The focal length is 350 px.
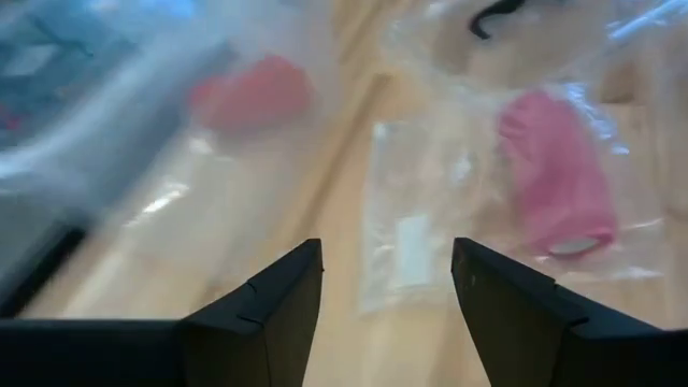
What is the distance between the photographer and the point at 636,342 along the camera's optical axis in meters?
0.043

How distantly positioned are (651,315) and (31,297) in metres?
0.430

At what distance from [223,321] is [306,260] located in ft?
0.102

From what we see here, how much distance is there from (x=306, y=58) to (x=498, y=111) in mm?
232

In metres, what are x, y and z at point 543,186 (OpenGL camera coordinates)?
(0.131, 0.007, -0.230)

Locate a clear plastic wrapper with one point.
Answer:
(414,232)

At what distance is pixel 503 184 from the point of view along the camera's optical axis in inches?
9.74

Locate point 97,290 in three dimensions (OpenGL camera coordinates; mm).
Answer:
(-198, -74, -273)

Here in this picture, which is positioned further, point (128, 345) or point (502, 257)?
point (502, 257)

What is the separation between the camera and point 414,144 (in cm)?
28.9

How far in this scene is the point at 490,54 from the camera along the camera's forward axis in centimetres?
33.6

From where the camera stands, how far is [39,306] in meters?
0.275

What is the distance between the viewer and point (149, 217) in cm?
31.0

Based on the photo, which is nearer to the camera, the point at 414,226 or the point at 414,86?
the point at 414,226

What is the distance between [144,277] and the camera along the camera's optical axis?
10.63 inches

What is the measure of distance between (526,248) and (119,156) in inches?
13.89

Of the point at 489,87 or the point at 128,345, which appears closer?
the point at 128,345

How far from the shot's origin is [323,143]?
316mm
